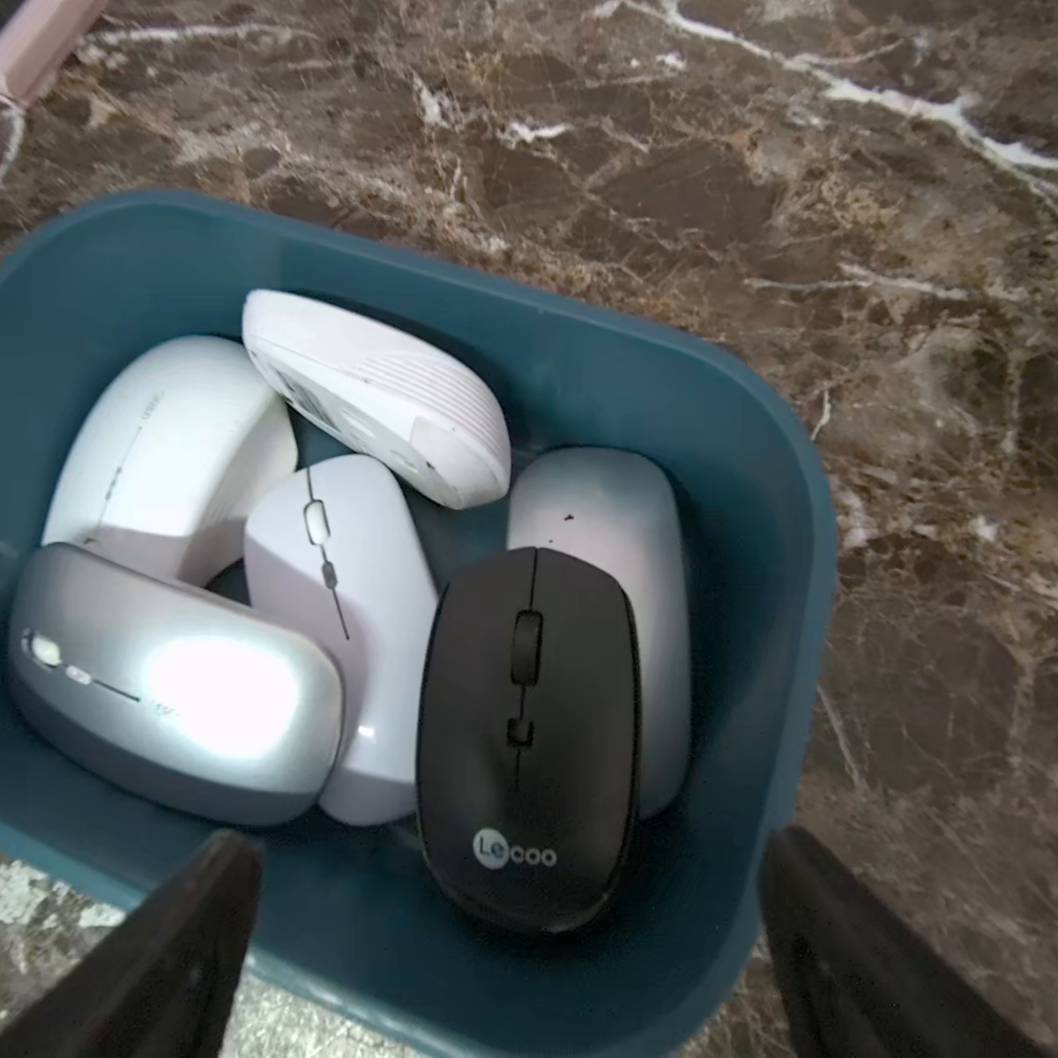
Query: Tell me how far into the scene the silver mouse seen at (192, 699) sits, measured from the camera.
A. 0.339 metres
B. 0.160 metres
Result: B. 0.160 metres
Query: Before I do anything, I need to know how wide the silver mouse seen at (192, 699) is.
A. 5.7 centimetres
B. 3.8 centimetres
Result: A. 5.7 centimetres
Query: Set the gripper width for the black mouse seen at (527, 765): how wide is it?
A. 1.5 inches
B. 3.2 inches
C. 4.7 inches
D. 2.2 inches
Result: D. 2.2 inches
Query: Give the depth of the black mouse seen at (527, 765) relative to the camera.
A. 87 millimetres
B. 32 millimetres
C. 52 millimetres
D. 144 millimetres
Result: D. 144 millimetres
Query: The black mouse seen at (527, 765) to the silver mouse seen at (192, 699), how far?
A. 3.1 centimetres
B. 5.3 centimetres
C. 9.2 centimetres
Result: C. 9.2 centimetres
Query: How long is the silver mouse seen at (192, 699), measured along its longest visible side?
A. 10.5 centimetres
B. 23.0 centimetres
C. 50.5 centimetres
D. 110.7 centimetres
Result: A. 10.5 centimetres
